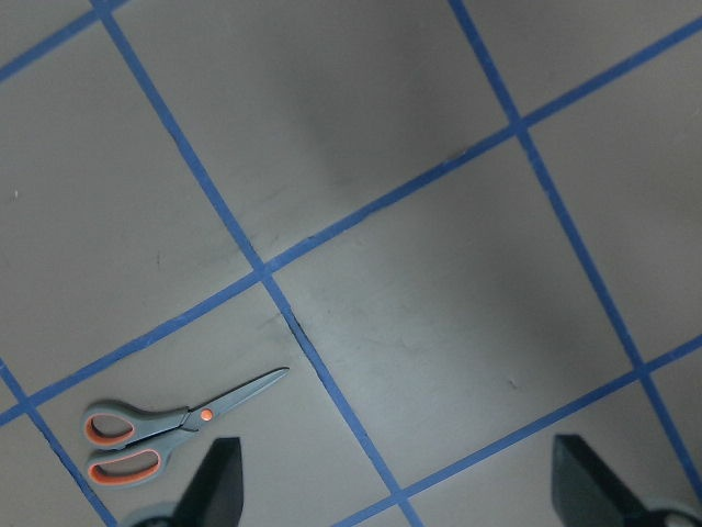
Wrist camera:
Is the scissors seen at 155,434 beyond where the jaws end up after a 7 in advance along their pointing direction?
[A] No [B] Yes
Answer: B
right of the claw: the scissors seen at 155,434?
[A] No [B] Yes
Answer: A
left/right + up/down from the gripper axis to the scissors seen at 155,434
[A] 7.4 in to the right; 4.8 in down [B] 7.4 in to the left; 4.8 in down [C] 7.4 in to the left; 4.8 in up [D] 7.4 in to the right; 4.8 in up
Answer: B
